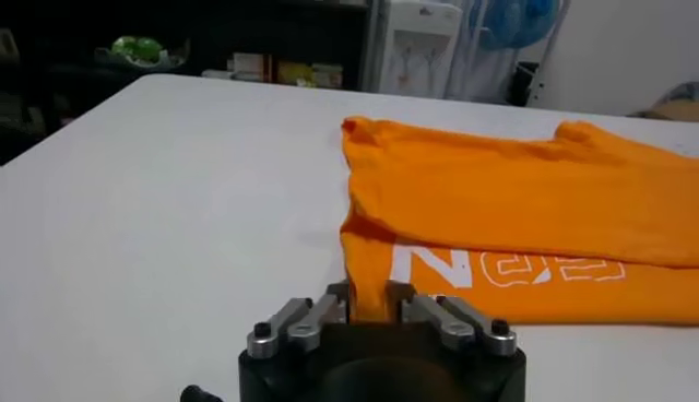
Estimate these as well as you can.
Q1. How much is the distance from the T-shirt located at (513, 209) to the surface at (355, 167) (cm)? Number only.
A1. 16.1

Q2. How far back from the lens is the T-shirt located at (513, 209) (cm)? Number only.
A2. 34.6

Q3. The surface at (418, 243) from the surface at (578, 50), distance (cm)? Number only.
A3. 214.2

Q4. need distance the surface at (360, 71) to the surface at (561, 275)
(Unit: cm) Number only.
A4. 164.0

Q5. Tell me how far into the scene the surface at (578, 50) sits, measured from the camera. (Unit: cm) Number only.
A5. 188.7

